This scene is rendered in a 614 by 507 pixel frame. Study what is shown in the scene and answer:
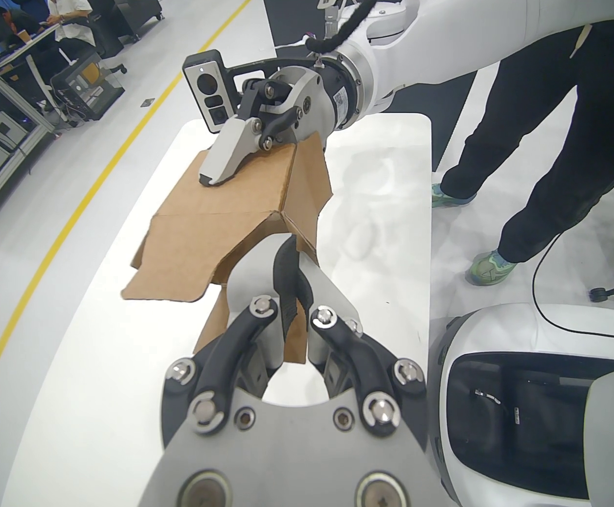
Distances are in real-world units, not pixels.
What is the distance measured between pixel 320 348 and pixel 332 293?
0.026 m

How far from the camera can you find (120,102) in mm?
2097

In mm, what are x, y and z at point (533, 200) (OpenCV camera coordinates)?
(716, -168, 718)

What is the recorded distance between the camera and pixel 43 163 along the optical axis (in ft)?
6.194

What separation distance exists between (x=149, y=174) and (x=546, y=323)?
2100mm

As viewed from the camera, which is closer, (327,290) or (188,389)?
(188,389)

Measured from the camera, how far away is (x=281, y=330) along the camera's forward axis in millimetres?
92

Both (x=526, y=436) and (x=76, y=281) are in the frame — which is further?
(x=76, y=281)

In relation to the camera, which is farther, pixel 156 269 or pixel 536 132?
pixel 536 132

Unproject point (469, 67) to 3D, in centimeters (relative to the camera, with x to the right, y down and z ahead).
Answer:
(15.9, -18.2, 21.9)

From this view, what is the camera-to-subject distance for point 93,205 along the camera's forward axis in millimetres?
1501

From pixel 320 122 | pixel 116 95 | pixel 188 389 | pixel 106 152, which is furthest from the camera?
pixel 116 95

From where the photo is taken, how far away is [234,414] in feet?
0.189

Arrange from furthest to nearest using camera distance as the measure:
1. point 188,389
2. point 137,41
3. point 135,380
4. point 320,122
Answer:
1. point 137,41
2. point 135,380
3. point 320,122
4. point 188,389

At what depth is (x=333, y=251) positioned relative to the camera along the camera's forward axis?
1.233 ft

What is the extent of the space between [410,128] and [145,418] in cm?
66.6

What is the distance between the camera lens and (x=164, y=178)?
51.0 cm

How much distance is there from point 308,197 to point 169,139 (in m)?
1.997

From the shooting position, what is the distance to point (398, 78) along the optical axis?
228mm

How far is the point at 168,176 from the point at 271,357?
1.840ft

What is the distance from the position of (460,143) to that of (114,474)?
175.2 cm

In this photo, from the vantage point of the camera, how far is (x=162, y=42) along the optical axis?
261.8cm

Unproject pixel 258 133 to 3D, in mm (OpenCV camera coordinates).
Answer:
(-33, -82, 157)
